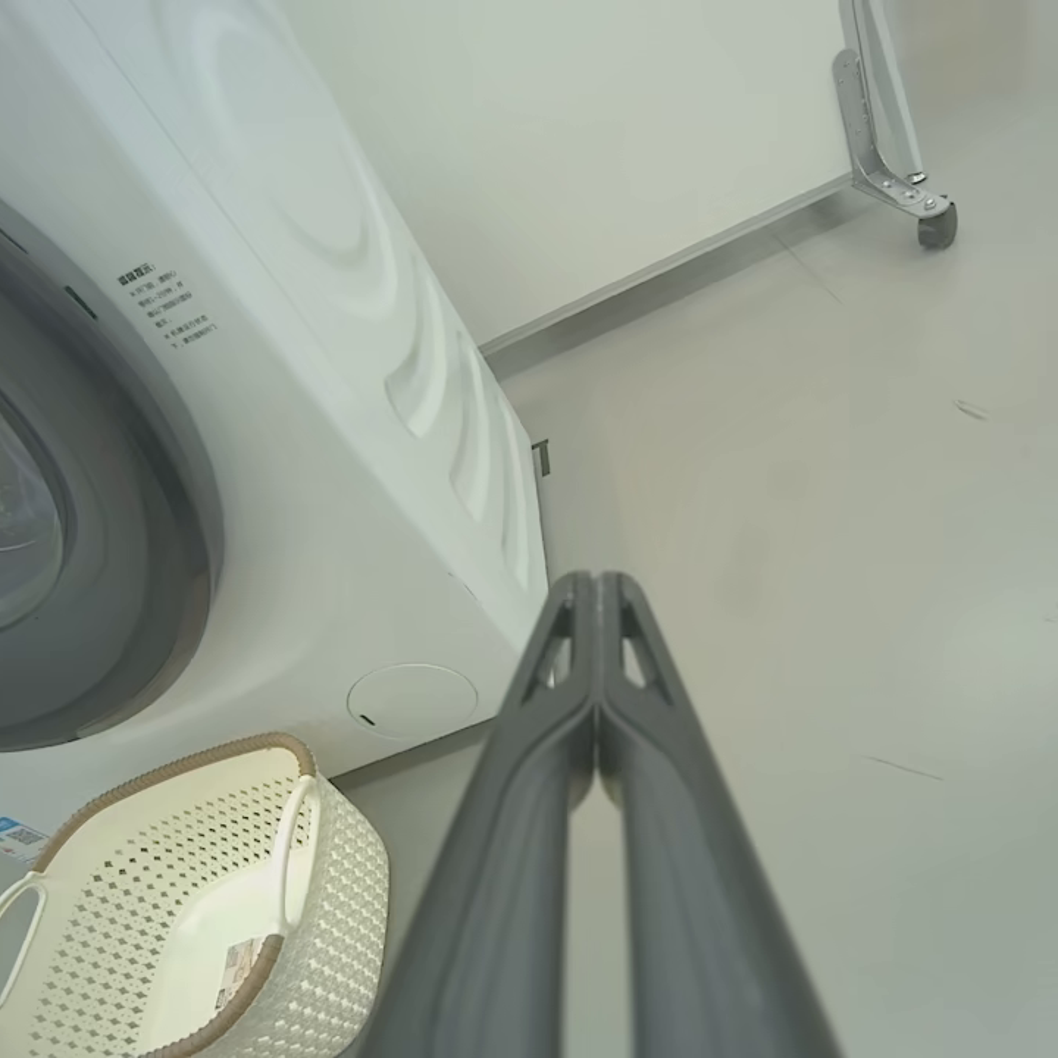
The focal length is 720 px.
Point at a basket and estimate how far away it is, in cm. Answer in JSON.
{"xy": [204, 935], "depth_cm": 65.1}
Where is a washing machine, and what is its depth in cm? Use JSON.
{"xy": [87, 516], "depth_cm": 43.7}
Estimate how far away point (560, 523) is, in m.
0.86
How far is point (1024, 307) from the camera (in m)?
0.79
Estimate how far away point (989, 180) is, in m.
0.99
